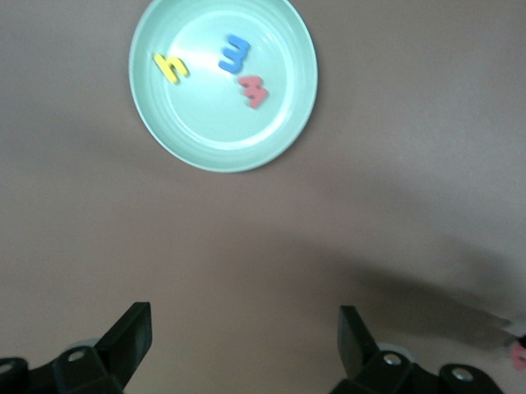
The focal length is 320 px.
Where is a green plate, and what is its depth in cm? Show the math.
Pixel: (206, 124)
Edge pixels: (130, 86), (316, 86)
Size in the image = 316 - 130 = 186 px
True size ≈ 19.8 cm
Depth = focal length · true size / size in the image = 320 · 19.8 / 186 = 34.1 cm
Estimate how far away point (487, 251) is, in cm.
40.9
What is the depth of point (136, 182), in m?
0.397
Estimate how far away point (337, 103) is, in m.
0.363
